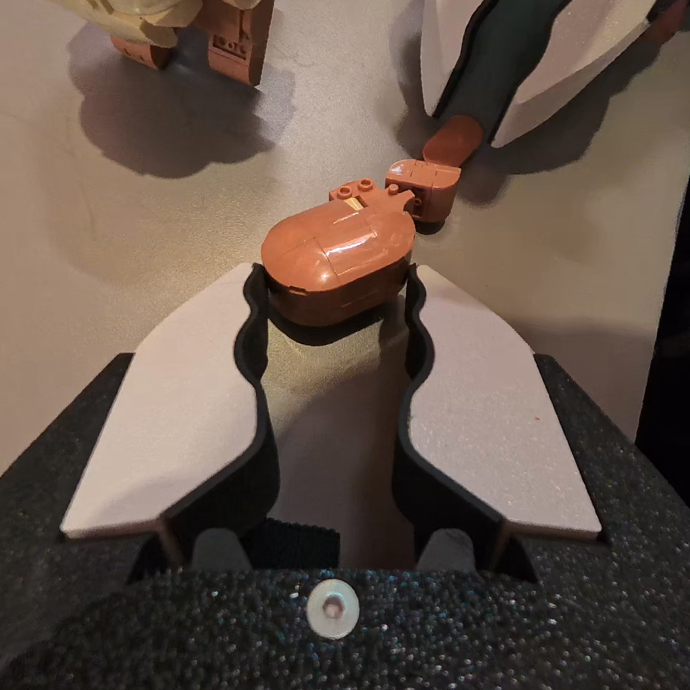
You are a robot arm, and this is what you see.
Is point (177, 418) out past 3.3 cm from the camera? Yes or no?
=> yes
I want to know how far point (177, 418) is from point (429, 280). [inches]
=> 3 in
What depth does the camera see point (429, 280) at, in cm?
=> 11 cm
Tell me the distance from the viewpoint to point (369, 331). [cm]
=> 15 cm
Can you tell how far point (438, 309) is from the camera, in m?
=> 0.10 m
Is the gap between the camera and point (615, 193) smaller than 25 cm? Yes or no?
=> yes
